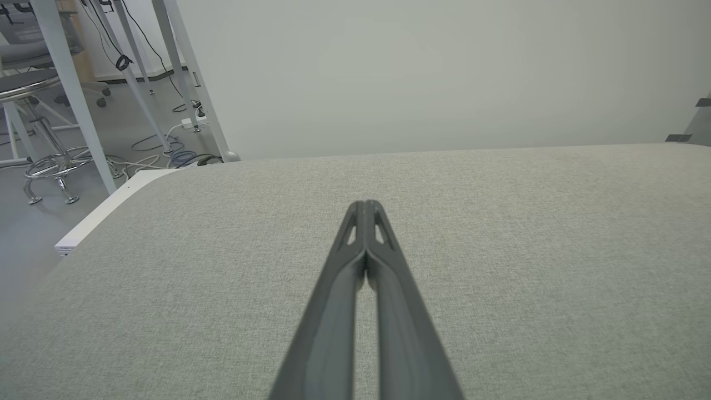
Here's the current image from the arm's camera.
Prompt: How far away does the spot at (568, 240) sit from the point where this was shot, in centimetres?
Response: 27.5 cm

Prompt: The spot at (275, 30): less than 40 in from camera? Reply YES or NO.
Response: YES

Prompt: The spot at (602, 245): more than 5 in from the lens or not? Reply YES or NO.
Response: YES

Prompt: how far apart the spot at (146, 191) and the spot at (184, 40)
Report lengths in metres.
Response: 0.369 m

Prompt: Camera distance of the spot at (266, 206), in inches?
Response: 13.9 in

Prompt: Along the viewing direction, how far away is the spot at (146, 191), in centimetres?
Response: 43.5 cm

